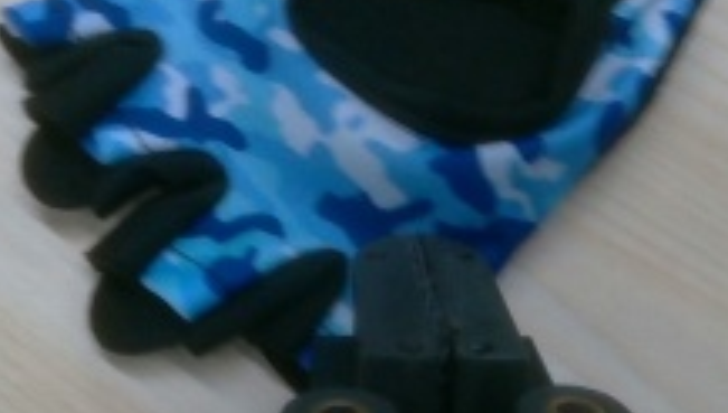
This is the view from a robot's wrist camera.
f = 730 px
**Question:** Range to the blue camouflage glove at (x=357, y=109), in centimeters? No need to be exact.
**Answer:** 12 cm

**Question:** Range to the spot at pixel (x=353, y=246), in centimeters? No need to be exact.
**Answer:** 10 cm

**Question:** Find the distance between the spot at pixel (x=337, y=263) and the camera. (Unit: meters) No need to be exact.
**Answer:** 0.10 m

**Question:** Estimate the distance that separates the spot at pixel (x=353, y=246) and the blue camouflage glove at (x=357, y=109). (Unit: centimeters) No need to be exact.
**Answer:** 3 cm

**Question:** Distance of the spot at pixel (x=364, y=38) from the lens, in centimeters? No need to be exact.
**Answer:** 13 cm

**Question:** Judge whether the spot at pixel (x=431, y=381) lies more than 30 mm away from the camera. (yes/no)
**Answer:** yes

